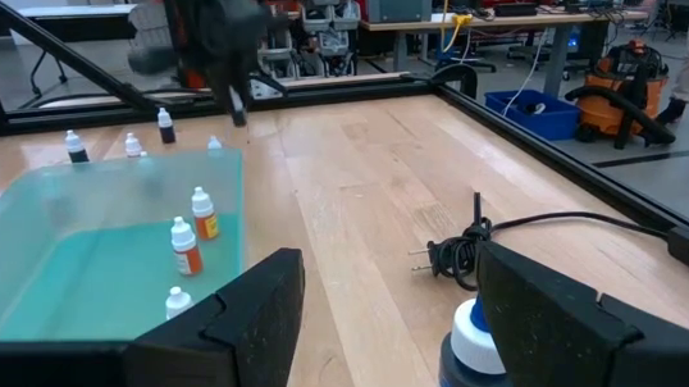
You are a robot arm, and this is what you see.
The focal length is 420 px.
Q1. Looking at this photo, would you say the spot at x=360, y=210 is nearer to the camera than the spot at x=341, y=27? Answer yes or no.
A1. yes

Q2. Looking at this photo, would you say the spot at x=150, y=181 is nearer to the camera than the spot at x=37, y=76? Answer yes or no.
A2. yes

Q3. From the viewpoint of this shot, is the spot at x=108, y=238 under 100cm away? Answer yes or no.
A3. yes

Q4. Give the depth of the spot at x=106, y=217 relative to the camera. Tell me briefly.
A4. Approximately 41.3cm.

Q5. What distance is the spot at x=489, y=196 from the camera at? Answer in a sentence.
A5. The camera is 42.7cm from the spot at x=489, y=196.

